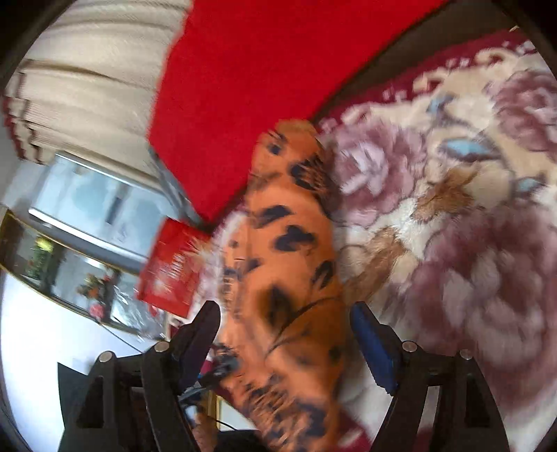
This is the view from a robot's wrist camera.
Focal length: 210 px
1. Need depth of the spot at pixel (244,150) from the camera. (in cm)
~45.6 cm.
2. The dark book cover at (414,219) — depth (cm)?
Can't see any dark book cover.
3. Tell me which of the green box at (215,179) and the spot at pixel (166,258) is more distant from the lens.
No green box in view.
